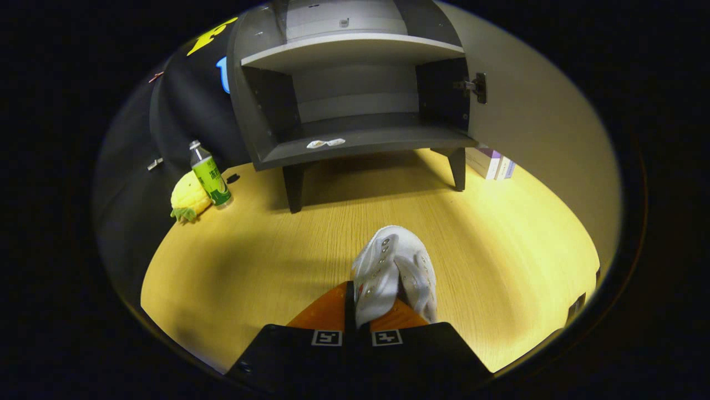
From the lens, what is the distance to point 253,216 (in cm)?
32.5

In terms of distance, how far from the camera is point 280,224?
30.0 centimetres

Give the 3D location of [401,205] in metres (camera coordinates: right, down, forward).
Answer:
(0.072, -0.004, 0.309)

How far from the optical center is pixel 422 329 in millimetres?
63

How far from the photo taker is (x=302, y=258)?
0.24m

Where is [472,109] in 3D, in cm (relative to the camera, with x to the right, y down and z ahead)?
(16.6, -16.4, 19.0)

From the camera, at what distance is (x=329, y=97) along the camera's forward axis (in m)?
0.39

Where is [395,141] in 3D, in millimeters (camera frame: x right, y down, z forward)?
(48, -101, 227)

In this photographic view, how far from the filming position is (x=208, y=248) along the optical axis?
10.30 inches

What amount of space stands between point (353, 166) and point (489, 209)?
0.33 meters

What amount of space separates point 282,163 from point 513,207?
424mm

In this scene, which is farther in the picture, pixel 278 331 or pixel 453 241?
pixel 453 241

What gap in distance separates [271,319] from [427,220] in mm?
279

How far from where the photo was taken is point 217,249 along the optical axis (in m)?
0.26

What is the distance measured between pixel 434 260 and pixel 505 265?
0.377 feet

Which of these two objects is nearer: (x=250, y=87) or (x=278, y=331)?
(x=278, y=331)

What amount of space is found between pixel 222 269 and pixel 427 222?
355 mm

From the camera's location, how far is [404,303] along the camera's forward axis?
10.5cm

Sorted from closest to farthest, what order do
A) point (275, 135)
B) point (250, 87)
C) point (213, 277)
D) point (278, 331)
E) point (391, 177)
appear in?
1. point (278, 331)
2. point (250, 87)
3. point (213, 277)
4. point (275, 135)
5. point (391, 177)

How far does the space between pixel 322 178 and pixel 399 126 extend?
8.34 inches

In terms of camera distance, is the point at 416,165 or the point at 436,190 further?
the point at 416,165

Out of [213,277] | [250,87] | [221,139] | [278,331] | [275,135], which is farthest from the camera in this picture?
[221,139]

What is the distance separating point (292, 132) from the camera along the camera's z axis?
1.148ft
